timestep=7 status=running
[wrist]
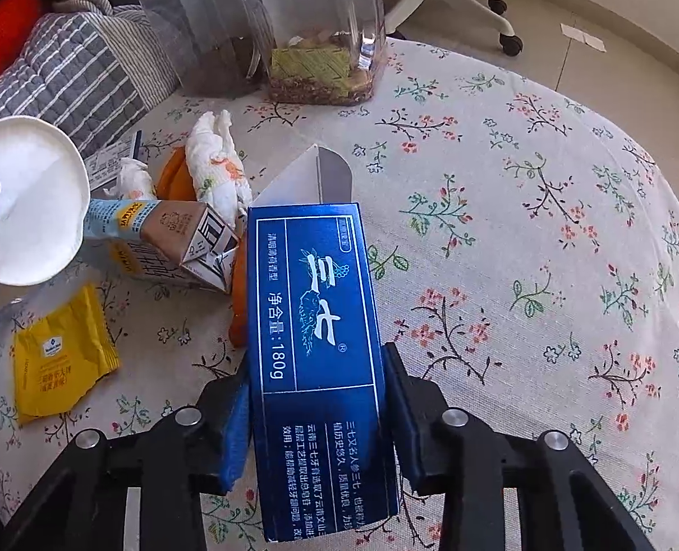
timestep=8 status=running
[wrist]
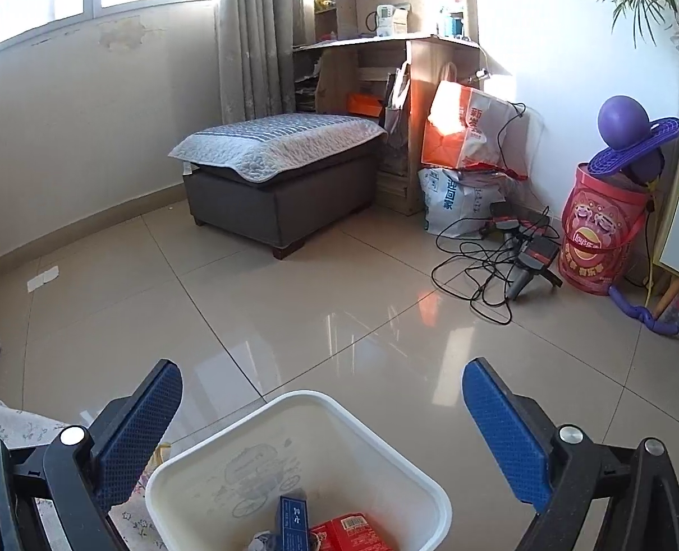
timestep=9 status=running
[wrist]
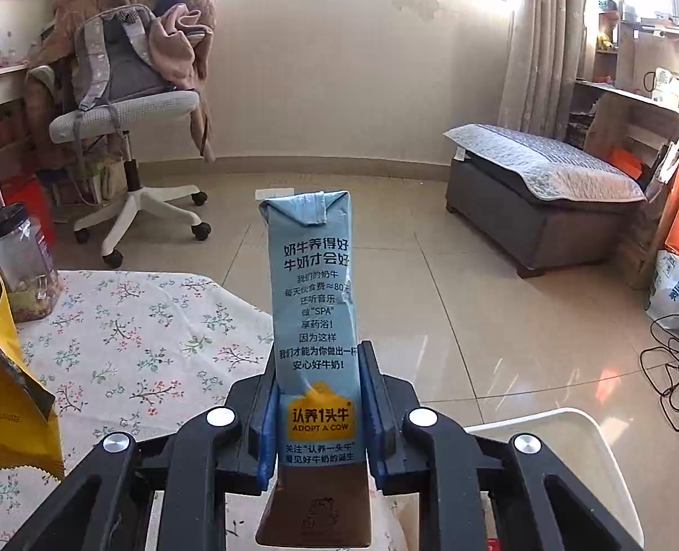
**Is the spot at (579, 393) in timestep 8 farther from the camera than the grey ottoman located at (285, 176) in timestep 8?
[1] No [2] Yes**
1

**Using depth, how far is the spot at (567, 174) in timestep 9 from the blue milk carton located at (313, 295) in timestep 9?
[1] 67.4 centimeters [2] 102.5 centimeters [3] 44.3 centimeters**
2

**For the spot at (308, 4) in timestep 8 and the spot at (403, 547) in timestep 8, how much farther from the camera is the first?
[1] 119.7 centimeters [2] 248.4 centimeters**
1

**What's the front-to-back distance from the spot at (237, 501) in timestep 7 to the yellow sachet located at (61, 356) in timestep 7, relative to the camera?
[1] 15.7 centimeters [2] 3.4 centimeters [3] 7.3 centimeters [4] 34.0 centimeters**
2

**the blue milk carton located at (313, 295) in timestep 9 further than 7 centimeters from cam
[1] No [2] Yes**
2

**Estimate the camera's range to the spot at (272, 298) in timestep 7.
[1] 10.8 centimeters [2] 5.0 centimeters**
1

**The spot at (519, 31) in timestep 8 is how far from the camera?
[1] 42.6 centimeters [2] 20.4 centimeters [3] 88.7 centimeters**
3

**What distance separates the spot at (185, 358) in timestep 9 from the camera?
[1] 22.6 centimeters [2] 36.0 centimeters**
2

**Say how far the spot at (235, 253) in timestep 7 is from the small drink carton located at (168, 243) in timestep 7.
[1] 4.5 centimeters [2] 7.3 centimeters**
1

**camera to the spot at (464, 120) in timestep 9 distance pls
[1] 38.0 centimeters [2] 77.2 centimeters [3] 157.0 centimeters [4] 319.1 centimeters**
3

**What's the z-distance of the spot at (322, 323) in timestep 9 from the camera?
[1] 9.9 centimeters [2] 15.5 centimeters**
1

